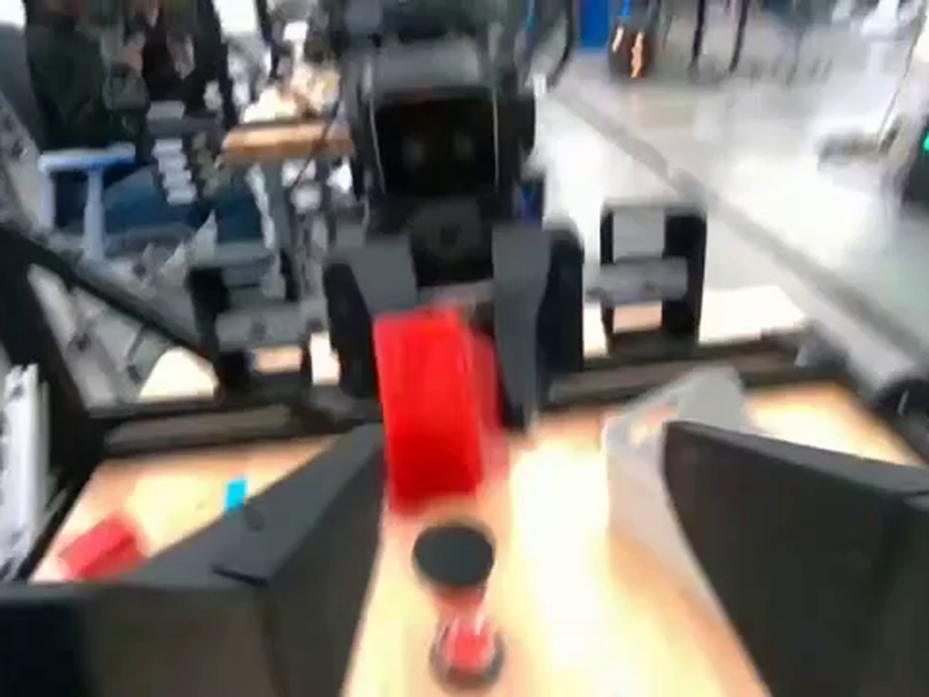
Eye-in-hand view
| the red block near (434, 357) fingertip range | 25 mm |
